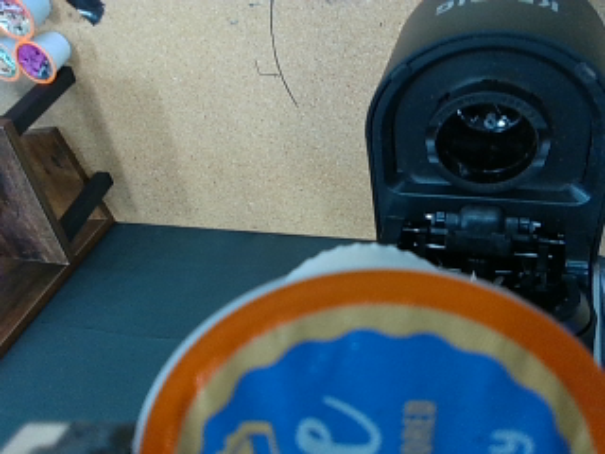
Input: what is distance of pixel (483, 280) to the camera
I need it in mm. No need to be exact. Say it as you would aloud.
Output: three hundred seventeen millimetres
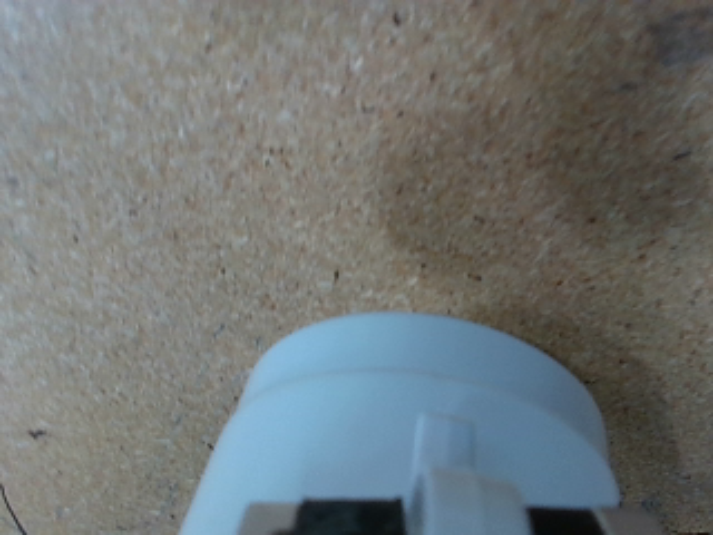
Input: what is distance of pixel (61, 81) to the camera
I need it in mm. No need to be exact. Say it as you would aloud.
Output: one hundred seventy millimetres
